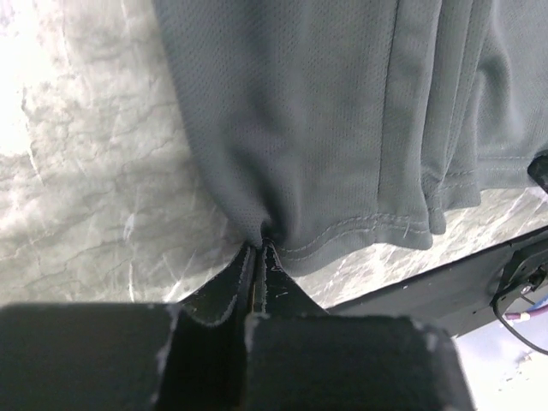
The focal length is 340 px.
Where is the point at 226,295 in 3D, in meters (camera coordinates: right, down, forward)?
(-0.012, 0.022, 0.085)

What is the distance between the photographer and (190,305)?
77mm

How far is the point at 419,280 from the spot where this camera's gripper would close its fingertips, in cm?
14.4

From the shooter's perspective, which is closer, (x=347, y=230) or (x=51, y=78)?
(x=51, y=78)

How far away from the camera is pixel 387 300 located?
0.23 meters

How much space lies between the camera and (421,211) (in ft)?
0.47

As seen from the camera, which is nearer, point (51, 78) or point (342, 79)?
point (51, 78)

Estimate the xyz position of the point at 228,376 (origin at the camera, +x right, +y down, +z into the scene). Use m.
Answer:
(-0.008, 0.030, 0.060)

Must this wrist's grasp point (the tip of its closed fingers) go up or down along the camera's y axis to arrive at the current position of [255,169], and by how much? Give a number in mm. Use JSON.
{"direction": "up", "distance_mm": 32}

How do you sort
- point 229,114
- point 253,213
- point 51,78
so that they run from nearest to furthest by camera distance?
point 51,78 < point 229,114 < point 253,213

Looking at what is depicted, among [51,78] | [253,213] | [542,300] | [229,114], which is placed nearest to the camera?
[51,78]

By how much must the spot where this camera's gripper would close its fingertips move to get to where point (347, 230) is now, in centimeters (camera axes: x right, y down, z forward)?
(4.0, -0.7, 0.2)

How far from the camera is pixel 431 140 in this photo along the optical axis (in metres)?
0.14

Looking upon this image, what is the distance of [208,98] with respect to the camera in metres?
0.10

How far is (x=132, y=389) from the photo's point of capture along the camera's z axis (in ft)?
0.10

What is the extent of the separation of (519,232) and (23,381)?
32.0 cm

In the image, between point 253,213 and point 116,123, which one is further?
point 253,213

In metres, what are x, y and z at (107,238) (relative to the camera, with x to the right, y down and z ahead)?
(-0.060, 0.011, 0.121)

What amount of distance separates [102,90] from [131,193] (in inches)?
1.38

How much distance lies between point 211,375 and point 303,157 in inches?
3.58

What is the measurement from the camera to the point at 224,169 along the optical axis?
0.394 feet

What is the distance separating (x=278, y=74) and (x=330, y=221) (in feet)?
0.23

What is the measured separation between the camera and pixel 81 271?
0.408ft

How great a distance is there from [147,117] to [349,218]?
93 millimetres

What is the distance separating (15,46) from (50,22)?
0.034 ft

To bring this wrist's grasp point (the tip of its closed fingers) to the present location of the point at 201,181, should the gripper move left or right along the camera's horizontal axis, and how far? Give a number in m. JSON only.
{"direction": "left", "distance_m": 0.020}

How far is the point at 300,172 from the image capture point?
133 mm
